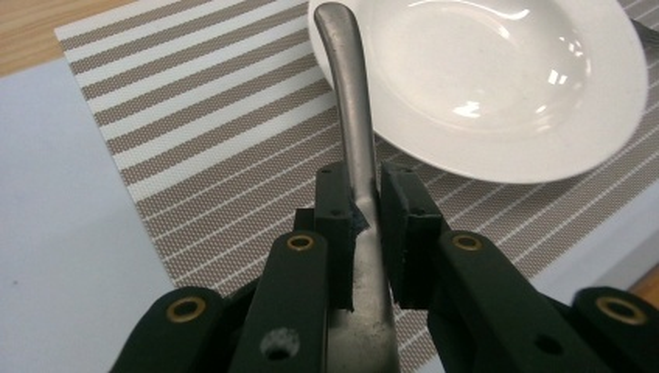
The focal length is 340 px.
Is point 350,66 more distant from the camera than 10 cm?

yes

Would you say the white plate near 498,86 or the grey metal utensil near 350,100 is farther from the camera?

the white plate

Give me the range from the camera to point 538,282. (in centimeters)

about 19.0 cm

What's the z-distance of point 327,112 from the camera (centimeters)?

about 22.0 cm

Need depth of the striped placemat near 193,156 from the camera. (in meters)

about 0.202 m

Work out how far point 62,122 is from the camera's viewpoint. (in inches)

about 8.0 in

